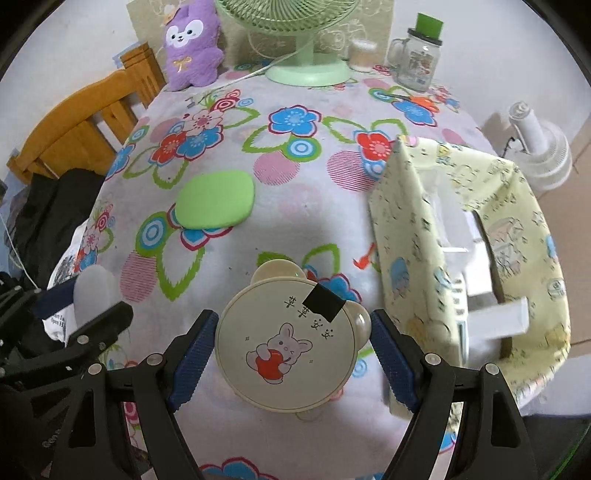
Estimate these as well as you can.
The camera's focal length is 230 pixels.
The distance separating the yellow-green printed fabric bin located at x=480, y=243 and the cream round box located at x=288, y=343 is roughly 17.9 cm.
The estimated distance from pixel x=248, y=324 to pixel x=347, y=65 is 50.9 cm.
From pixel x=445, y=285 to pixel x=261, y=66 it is 54.6 cm.
